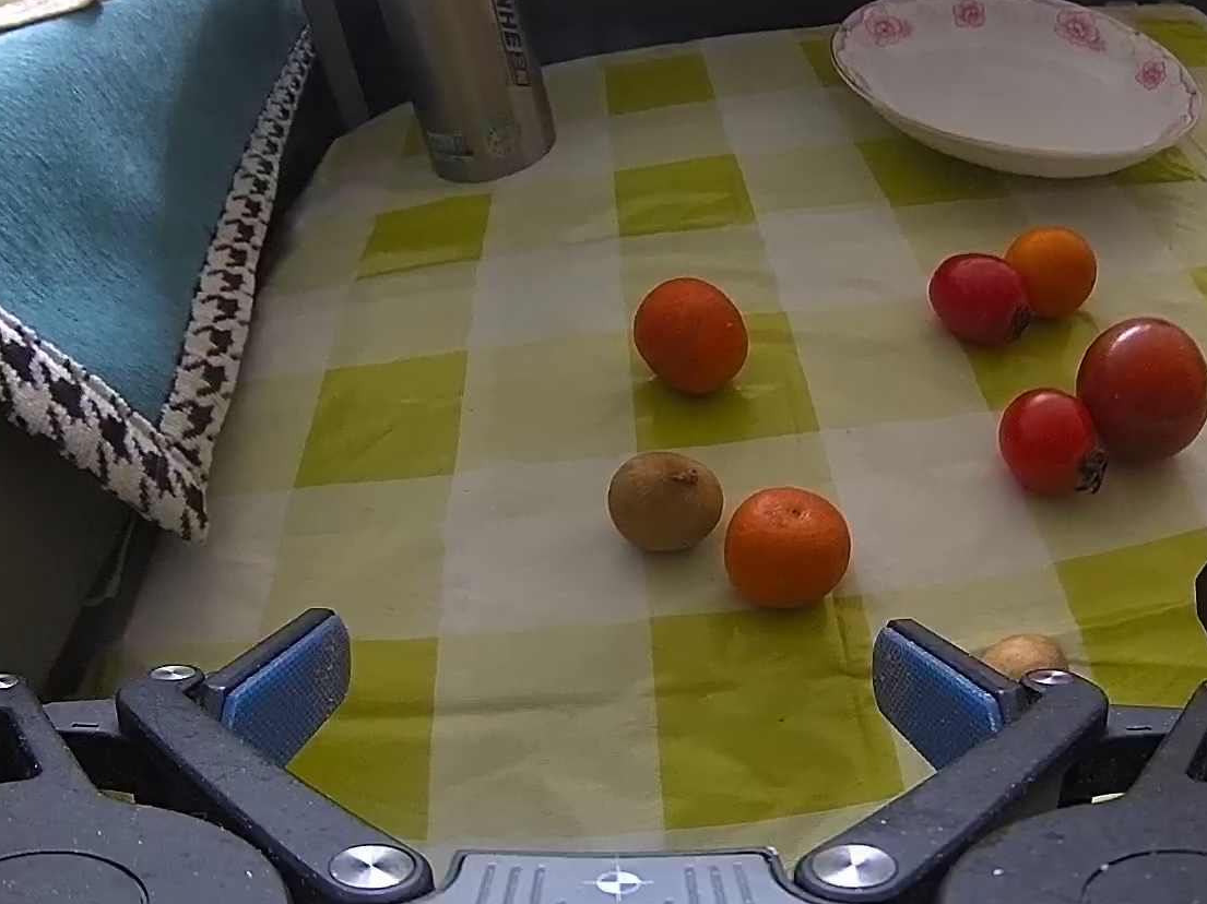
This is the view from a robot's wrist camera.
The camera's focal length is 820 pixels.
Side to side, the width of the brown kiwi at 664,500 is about three centimetres.
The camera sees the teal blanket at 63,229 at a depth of twenty-one centimetres.
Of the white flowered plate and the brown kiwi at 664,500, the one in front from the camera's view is the brown kiwi.
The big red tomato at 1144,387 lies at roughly nineteen centimetres from the camera.
